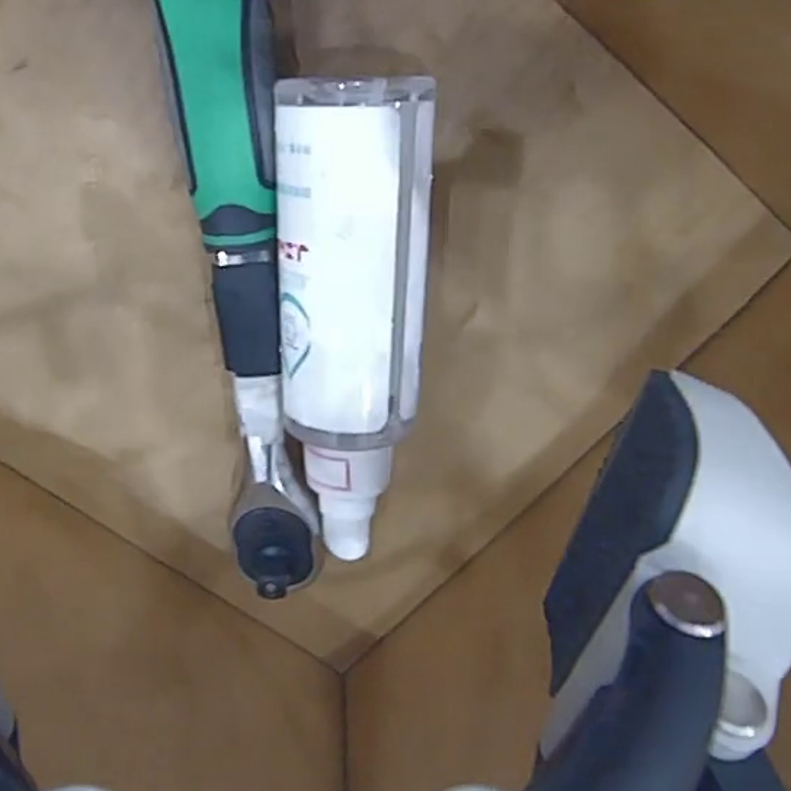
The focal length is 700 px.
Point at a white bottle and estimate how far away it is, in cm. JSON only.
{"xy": [352, 141], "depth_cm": 15.9}
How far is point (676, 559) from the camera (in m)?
0.08
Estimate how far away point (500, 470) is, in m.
0.23
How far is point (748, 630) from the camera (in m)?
0.08
